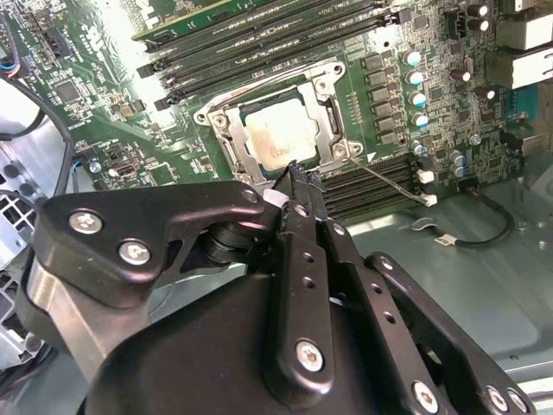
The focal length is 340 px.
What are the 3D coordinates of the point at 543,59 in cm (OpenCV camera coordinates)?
(14.7, -8.1, 18.6)

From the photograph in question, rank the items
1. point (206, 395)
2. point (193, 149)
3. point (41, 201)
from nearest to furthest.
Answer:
1. point (206, 395)
2. point (193, 149)
3. point (41, 201)

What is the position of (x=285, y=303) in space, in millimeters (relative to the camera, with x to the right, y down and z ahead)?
(2, 20, 72)

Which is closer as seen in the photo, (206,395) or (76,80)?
(206,395)

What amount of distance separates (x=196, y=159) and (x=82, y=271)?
0.186m

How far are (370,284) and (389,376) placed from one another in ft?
0.098

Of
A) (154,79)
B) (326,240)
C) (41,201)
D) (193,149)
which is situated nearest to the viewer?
(326,240)

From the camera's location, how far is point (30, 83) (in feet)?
0.708

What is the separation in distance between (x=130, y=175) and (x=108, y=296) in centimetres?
20.1

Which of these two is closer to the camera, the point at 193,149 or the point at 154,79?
the point at 154,79

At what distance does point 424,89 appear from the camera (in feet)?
0.728

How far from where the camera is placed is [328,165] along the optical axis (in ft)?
0.802

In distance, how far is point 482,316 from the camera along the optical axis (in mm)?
181

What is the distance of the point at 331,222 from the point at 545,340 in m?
0.125

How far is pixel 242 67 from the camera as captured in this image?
0.692 feet

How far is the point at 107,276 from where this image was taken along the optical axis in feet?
0.211

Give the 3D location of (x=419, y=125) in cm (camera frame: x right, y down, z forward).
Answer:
(9.7, -5.4, 22.9)

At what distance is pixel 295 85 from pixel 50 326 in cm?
18.3

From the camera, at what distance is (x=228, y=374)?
0.059 m

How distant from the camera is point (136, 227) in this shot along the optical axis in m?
0.075

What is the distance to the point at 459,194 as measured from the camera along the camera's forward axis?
0.862 ft

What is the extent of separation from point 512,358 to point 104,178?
0.884 ft
